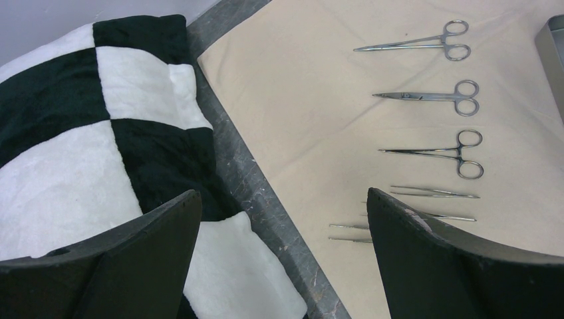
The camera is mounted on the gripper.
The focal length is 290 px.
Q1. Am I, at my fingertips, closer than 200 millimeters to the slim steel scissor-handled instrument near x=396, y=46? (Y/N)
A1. N

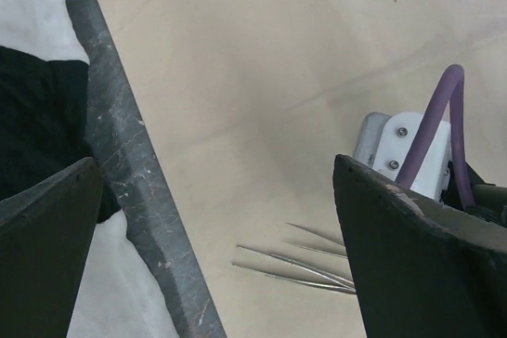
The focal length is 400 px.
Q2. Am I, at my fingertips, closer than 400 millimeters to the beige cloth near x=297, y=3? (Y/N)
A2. Y

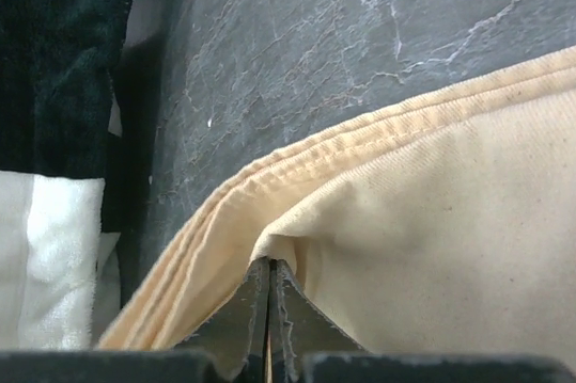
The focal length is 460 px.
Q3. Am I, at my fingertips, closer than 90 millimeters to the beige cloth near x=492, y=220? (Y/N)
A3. Y

